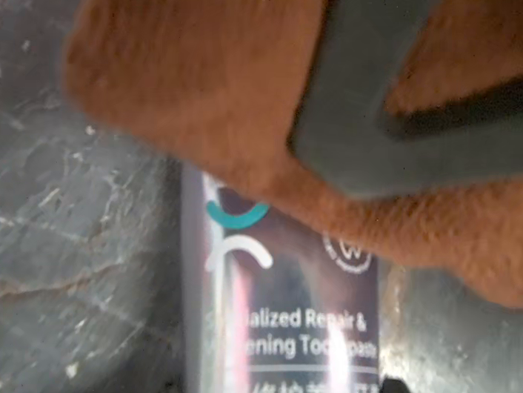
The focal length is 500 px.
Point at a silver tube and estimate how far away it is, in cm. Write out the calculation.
Pixel: (281, 290)
Opposite edges: (185, 381), (378, 382)
Apparent span = sqrt((378 - 185)^2 + (382 - 381)^2) = 193 px
Real span: about 3.3 cm
Depth = focal length * real span / apparent span = 500 * 3.3 / 193 = 8.5 cm
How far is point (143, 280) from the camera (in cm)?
10.3
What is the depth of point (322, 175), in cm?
7.8
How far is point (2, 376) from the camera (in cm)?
9.1
